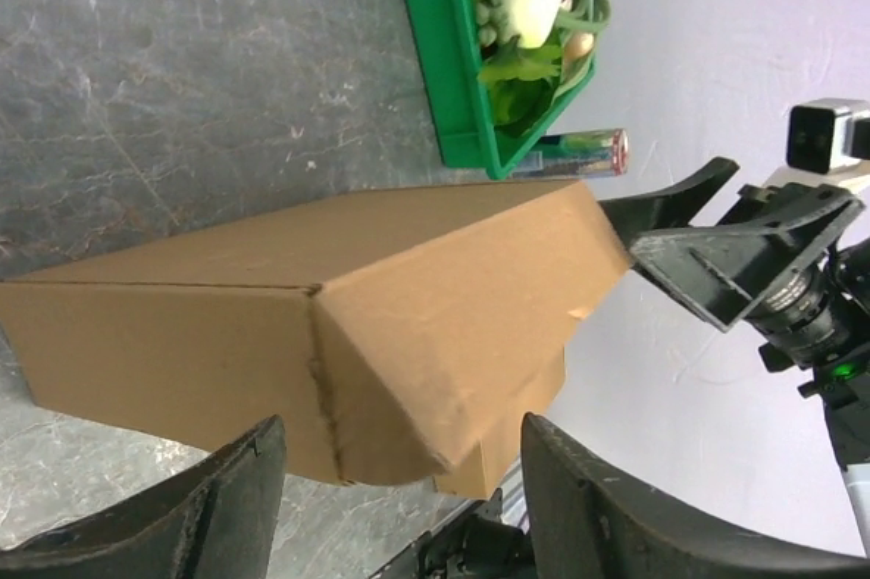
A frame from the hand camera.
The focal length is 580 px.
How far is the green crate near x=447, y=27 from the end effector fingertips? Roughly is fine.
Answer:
44 cm.
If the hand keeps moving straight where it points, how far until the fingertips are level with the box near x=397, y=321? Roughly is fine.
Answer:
3 cm.
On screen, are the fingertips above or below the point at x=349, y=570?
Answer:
Above.
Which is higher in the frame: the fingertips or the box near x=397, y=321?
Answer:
The box near x=397, y=321.
